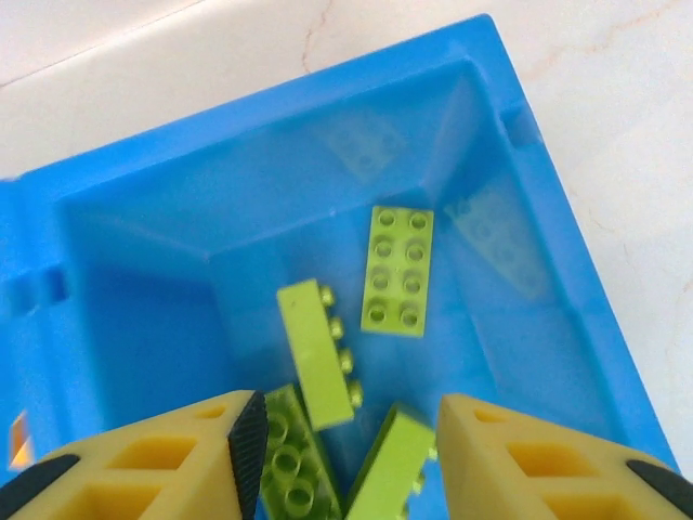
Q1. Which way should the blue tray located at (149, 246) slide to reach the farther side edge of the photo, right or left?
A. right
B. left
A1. A.

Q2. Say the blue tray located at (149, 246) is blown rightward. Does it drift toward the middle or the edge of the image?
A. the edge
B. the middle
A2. B.

